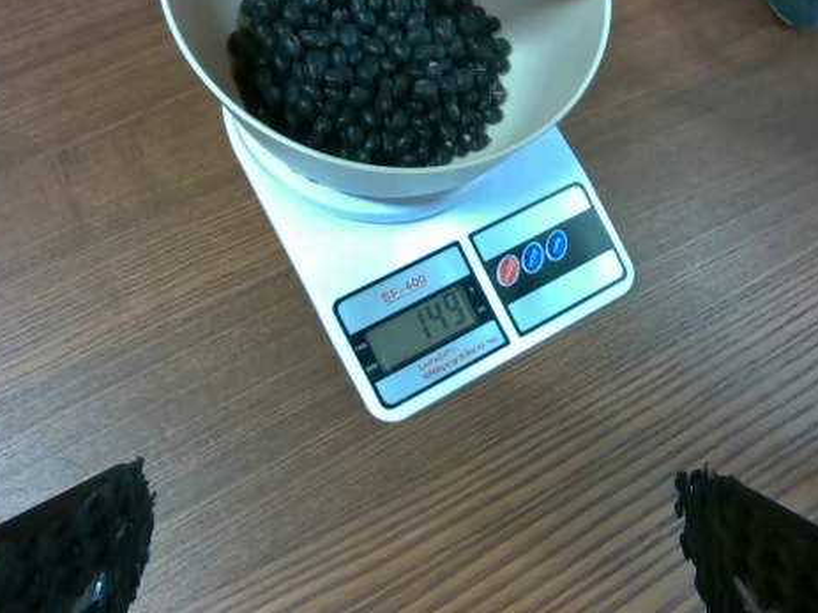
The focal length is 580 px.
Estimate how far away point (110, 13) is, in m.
0.300
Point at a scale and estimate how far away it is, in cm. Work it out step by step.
Location: (451, 276)
Edges: (298, 274), (562, 138)
Apparent size = √((562 − 298)² + (274 − 138)²) = 297 px
Physical size ≈ 15.0 cm
Depth = focal length × physical size ÷ apparent size = 580 × 15.0 ÷ 297 = 29.3 cm
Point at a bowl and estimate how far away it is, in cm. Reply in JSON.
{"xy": [553, 9], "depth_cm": 25.4}
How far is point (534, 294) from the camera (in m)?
0.282
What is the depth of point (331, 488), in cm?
26.5
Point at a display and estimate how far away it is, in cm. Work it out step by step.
Location: (442, 315)
Edges: (375, 353), (469, 303)
Apparent size = √((469 − 375)² + (353 − 303)²) = 106 px
Physical size ≈ 5.0 cm
Depth = focal length × physical size ÷ apparent size = 580 × 5.0 ÷ 106 = 27.4 cm
